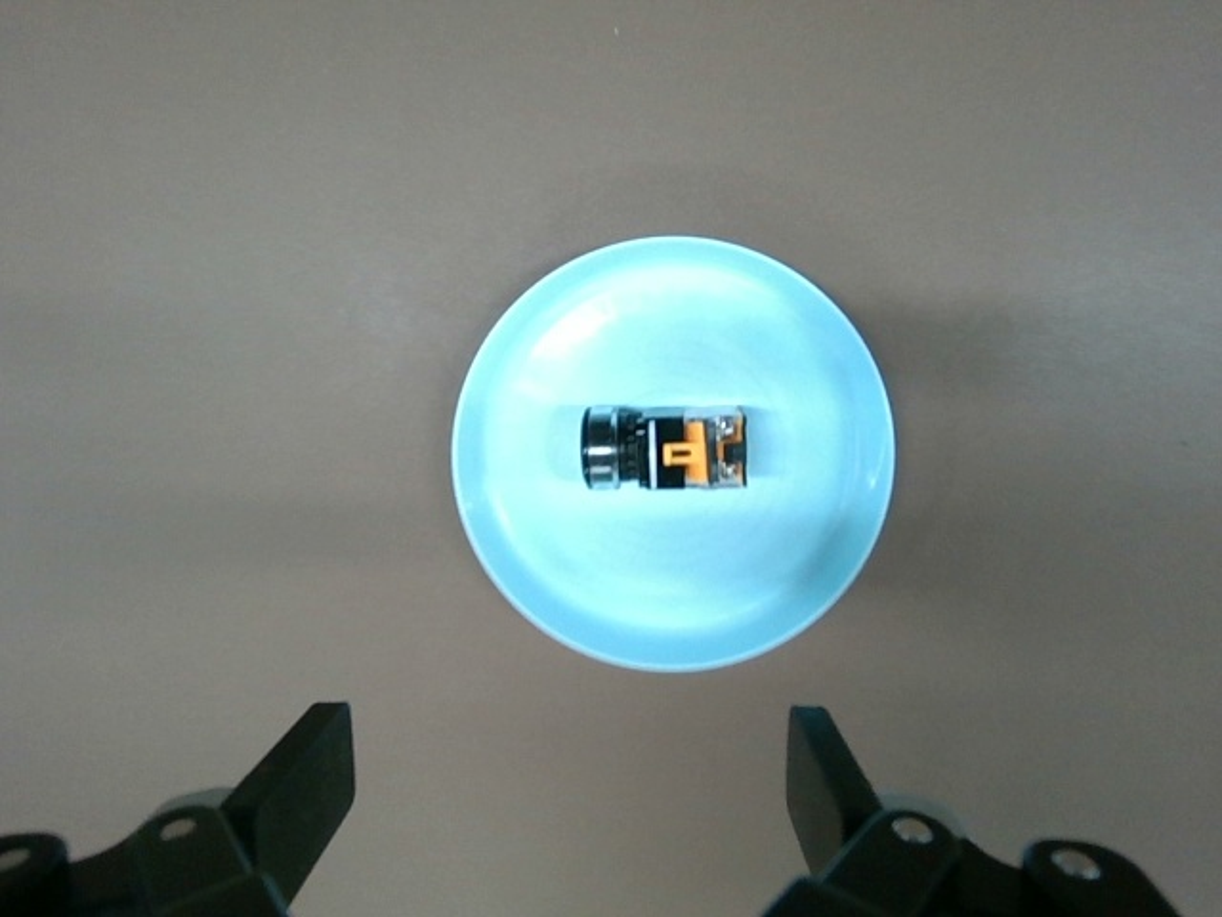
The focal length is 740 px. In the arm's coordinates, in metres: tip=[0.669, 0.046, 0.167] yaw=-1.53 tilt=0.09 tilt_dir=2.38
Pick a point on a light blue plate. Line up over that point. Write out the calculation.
Light blue plate: at (669, 581)
Spot straight below the gripper: (619, 546)
Error right in the image ≈ 0.022 m
Error up in the image ≈ -0.017 m
Image right, in the arm's axes = (cos(yaw), sin(yaw)) = (cos(-1.53), sin(-1.53)) = (0.041, -0.999)
Image up, in the arm's axes = (-sin(yaw), cos(yaw)) = (0.999, 0.041)
Move = error right · image right + error up · image up = 0.022 · (0.041, -0.999) + (-0.017) · (0.999, 0.041) = (-0.016, -0.023) m
New position = tip + move = (0.669, 0.046) + (-0.016, -0.023) = (0.653, 0.023) m
Length of the move = √((-0.016)² + (-0.023)²) = 0.028 m
Already lined up (within 0.02 m)? 0.028 ≥ 0.02, so no
